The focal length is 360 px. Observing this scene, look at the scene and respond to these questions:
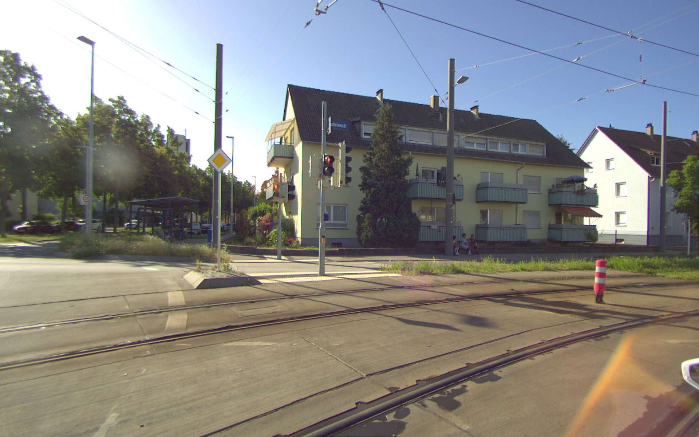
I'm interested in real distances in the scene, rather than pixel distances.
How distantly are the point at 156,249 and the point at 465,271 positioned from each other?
11.2 meters

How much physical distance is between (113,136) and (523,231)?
38442 millimetres

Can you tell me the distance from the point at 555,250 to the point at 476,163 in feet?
27.8

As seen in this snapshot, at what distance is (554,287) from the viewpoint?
8436 millimetres

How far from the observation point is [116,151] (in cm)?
3418

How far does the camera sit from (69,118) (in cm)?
3436

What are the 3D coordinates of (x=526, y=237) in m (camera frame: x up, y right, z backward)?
(-1.28, 14.11, -29.04)

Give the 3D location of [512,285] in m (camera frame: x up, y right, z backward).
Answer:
(-1.44, 3.74, -8.37)

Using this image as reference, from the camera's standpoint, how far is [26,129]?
2682cm

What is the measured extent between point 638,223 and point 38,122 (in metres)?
51.3

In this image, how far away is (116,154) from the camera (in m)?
34.9

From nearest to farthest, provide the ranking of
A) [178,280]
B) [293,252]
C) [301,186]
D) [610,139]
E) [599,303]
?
[599,303]
[178,280]
[293,252]
[301,186]
[610,139]

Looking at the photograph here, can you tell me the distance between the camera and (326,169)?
940 cm

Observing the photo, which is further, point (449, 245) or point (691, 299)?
point (449, 245)

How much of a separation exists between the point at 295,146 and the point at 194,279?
1764cm

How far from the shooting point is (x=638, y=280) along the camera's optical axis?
31.3 ft

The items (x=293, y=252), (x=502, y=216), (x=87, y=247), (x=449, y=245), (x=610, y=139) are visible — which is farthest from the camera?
(x=610, y=139)

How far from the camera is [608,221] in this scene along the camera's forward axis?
36.6m

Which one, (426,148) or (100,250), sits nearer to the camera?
(100,250)

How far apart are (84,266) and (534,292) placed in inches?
444

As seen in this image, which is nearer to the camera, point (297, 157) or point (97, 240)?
point (97, 240)

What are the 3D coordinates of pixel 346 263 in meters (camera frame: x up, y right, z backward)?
(-1.45, -0.21, -12.80)

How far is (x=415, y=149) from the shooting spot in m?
24.9
